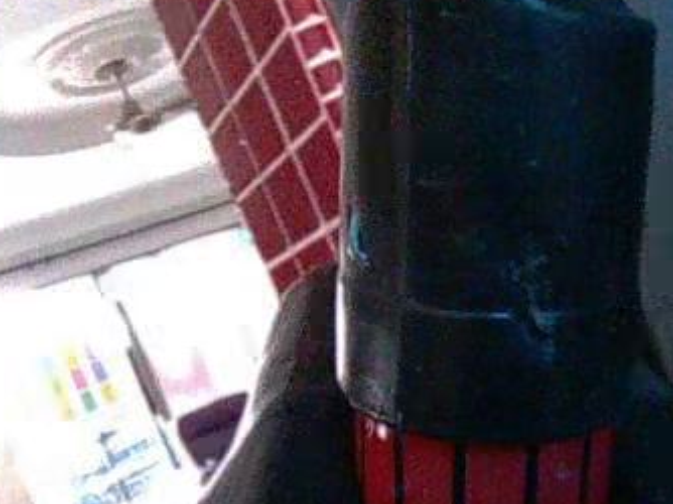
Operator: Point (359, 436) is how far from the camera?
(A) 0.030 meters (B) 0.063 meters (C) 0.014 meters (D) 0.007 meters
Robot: (B)
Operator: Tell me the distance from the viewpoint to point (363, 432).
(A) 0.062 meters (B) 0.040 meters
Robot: (A)
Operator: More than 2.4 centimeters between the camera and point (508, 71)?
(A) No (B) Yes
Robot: (B)
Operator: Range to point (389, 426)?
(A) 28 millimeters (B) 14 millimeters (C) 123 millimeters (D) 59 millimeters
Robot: (D)
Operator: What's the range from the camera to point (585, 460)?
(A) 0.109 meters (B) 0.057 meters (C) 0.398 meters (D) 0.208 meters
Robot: (B)
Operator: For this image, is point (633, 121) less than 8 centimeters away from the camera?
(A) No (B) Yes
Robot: (B)
